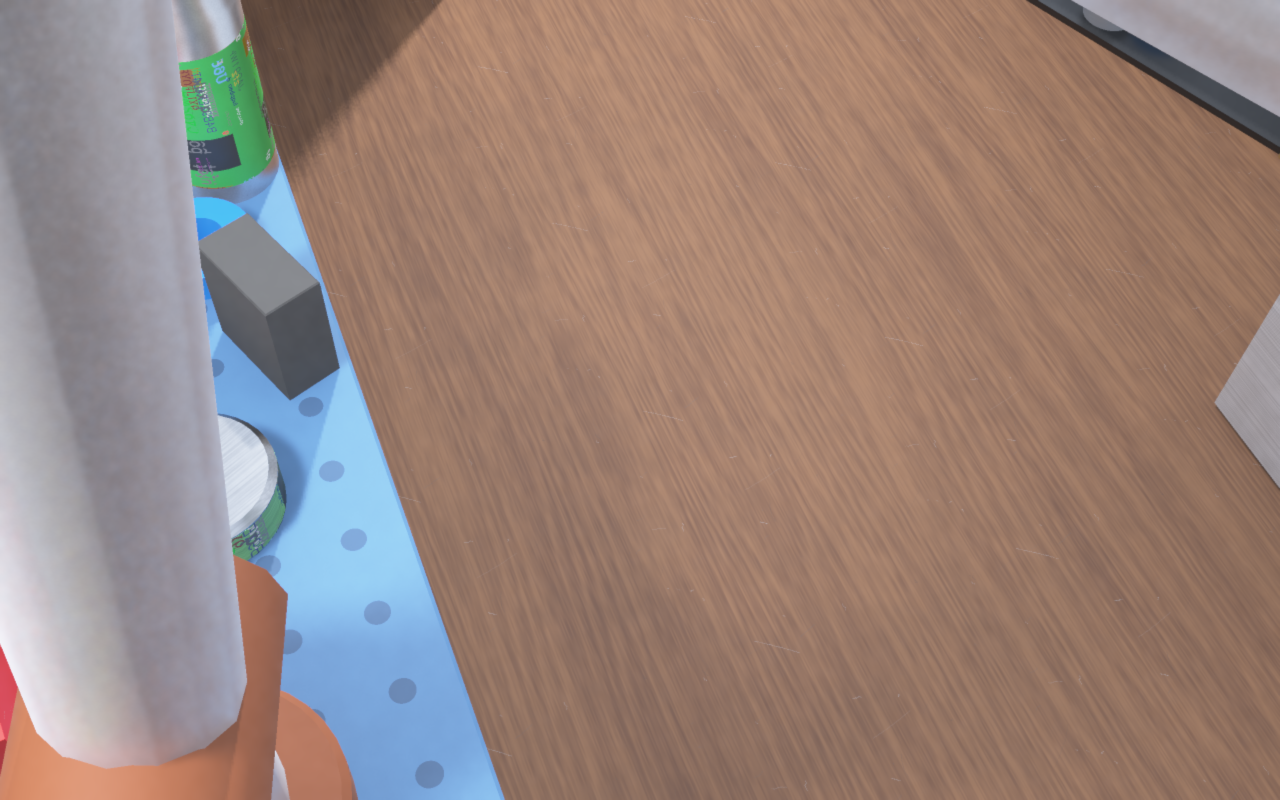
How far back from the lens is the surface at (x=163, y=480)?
0.38 m
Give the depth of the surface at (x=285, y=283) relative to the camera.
0.76 m
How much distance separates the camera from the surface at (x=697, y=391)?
1.58 m
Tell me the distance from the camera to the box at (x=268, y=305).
0.76 m
